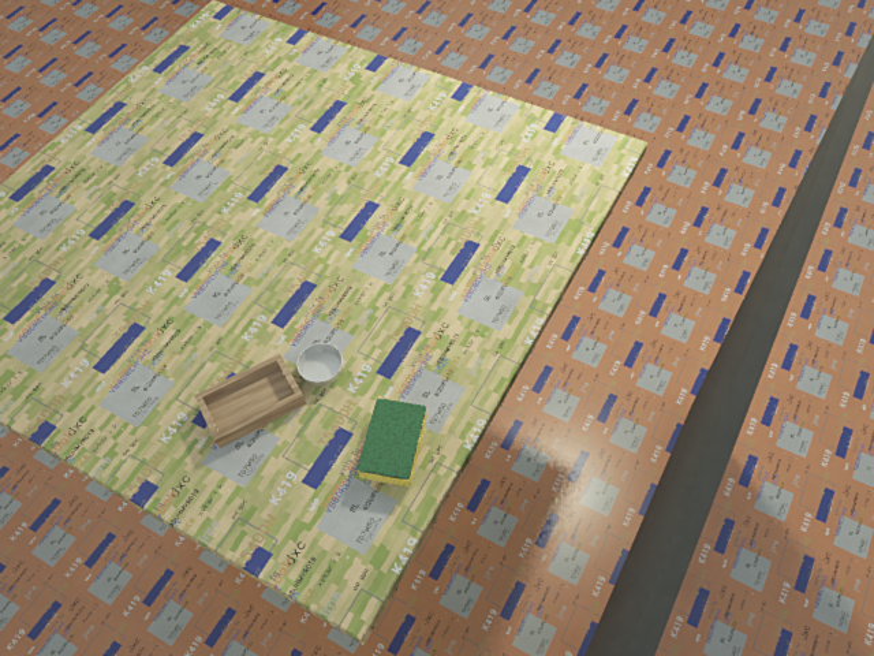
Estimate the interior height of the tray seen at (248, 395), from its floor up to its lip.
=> 1.7 cm.
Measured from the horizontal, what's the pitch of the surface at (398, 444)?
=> 0 deg.
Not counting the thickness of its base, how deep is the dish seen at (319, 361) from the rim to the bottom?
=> 1.9 cm.
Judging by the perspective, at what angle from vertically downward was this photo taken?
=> 34 deg.
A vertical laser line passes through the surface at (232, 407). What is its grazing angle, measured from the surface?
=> 90 deg.
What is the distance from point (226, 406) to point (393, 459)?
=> 26.3 cm.
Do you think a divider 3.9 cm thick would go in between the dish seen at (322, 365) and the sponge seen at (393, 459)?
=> Yes.
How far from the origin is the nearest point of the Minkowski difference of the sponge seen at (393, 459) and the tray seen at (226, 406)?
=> 10.4 cm.
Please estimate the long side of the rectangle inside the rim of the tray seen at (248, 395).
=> 11.5 cm.
